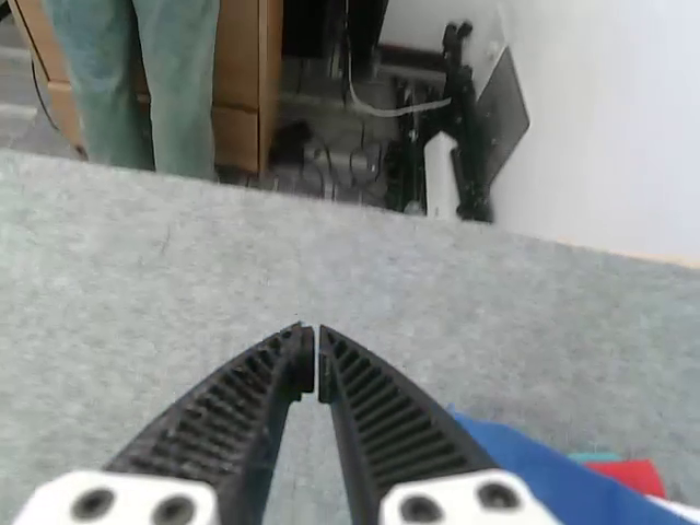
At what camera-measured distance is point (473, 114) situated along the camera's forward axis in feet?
4.807

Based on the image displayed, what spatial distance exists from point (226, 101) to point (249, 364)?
1.228 metres

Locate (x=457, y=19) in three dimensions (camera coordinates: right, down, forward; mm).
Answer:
(363, -760, 1595)

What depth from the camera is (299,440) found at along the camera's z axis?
33.7 cm

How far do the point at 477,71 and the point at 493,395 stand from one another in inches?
54.15

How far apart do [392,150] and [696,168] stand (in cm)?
94.1

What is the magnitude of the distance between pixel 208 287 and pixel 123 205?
4.19 inches

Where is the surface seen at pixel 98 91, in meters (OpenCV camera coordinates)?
(-0.501, -0.339, 1.022)

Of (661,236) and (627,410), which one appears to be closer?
(627,410)

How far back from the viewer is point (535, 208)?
1.040m

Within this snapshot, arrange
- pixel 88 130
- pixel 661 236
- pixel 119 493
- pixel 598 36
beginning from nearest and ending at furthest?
1. pixel 119 493
2. pixel 661 236
3. pixel 598 36
4. pixel 88 130

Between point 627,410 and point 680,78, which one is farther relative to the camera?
point 680,78

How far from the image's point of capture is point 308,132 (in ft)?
4.916

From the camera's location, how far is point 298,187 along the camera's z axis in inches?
54.92

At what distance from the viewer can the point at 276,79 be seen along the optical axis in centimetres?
141.1

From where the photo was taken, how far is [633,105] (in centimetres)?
77.8

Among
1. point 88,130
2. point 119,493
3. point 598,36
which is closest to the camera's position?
point 119,493

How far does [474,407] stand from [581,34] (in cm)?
88.9

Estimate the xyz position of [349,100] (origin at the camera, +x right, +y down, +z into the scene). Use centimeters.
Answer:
(1.7, -50.2, 159.1)

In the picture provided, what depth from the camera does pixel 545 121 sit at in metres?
1.060

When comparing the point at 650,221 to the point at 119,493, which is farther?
the point at 650,221

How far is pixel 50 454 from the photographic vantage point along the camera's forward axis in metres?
0.316

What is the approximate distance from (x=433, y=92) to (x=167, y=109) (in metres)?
0.938
